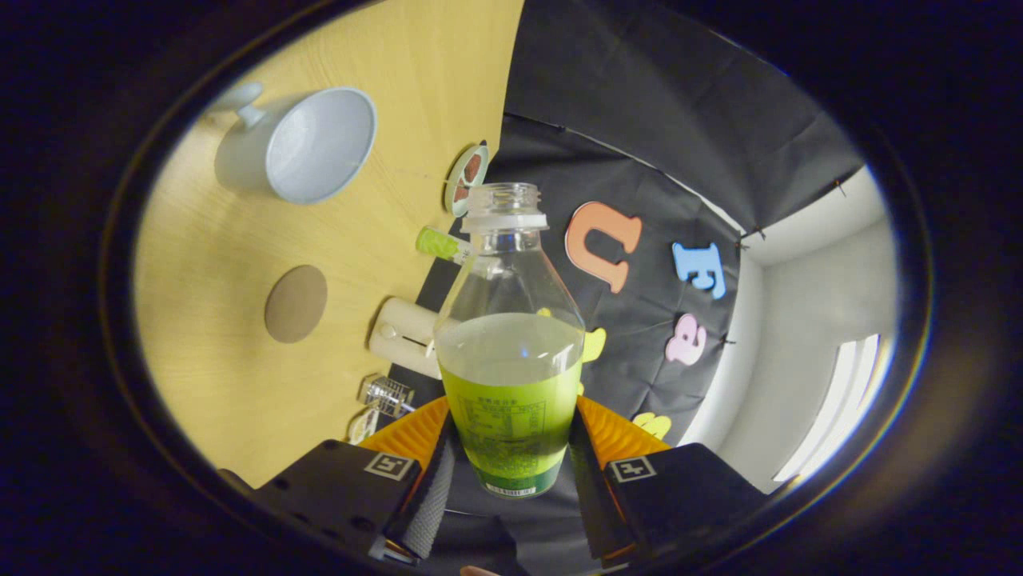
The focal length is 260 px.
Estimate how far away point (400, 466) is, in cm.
6.1
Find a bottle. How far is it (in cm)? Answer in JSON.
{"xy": [509, 330], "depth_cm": 9.0}
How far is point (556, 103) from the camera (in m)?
0.68
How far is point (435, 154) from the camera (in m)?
0.46
